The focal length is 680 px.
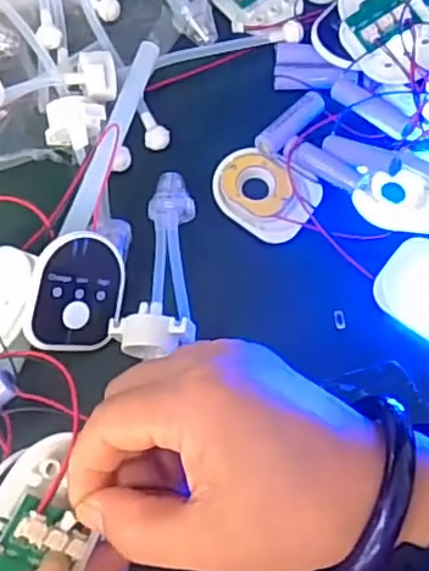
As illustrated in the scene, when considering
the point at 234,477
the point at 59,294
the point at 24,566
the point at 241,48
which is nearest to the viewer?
the point at 234,477

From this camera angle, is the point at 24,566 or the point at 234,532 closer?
the point at 234,532

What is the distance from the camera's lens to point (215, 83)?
41.3 centimetres

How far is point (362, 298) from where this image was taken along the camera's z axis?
0.36m

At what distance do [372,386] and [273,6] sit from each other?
0.795 feet

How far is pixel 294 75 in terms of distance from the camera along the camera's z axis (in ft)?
1.30

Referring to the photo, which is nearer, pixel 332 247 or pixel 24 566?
pixel 24 566

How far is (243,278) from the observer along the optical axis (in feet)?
1.20

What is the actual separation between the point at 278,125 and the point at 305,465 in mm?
217

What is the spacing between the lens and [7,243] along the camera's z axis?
36.6cm

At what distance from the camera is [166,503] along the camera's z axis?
240 mm

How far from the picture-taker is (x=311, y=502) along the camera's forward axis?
0.734 ft

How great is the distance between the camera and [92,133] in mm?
370

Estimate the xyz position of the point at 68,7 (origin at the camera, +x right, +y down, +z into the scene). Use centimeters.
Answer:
(-8.6, -16.3, 39.5)

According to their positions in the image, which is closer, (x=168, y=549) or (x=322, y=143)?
(x=168, y=549)

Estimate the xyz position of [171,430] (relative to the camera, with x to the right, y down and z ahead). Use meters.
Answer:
(-0.014, 0.047, 0.228)

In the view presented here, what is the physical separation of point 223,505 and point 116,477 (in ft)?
0.18

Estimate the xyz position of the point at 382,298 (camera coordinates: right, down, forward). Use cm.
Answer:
(8.8, 0.7, 36.0)

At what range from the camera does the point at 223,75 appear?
16.29 inches

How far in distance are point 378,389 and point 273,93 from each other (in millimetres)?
185

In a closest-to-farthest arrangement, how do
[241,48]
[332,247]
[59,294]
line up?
1. [59,294]
2. [332,247]
3. [241,48]

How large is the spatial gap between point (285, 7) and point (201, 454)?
1.004 ft

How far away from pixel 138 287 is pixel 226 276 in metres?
0.05
